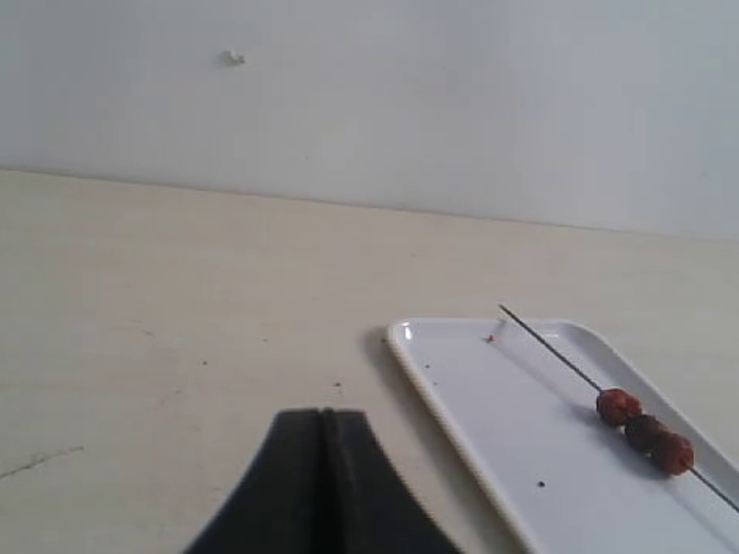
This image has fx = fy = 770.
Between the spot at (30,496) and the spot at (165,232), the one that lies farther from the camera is the spot at (165,232).
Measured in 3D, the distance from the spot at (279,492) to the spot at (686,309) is 72.3 centimetres.
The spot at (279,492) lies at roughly 8.9 centimetres from the camera.
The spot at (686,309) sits 74.6 centimetres from the camera.
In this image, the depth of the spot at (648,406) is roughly 57.1 centimetres.
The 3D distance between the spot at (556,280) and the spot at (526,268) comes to 2.9 centimetres.
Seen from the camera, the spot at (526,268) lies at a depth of 73.7 centimetres.
